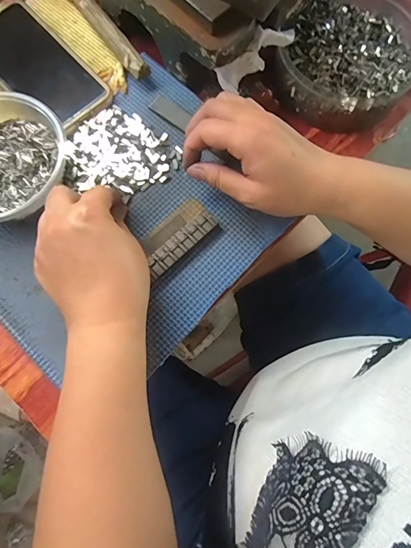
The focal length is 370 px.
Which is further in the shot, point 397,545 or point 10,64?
point 10,64

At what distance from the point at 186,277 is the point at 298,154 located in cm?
13.5

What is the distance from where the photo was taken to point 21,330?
11.96 inches

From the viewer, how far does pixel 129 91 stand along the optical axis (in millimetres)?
363

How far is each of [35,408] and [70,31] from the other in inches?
14.70

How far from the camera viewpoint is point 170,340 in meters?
0.304

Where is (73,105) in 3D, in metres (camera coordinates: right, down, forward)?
(-0.125, -0.160, 0.347)

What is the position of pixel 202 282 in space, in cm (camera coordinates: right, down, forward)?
(-0.3, 0.7, 32.2)

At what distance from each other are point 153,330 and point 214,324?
77.4cm

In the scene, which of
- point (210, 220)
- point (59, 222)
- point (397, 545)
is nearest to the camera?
point (397, 545)

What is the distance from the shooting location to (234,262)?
32.6 cm

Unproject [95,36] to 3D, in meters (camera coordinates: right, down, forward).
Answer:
(-0.114, -0.247, 0.379)

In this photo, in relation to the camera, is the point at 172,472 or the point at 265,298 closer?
the point at 172,472

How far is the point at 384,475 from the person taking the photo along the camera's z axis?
6.78 inches

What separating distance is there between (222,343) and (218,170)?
819 millimetres

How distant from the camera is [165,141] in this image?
0.348 m

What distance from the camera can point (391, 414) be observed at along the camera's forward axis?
0.198 m

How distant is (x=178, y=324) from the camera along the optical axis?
0.309 metres

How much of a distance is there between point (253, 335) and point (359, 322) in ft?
0.501

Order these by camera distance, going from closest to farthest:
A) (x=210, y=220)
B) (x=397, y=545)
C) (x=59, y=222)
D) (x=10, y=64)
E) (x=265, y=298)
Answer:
(x=397, y=545), (x=59, y=222), (x=210, y=220), (x=10, y=64), (x=265, y=298)

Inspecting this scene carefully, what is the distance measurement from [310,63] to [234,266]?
0.689 ft

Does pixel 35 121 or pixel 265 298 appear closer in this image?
pixel 35 121

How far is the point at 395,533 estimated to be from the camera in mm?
152
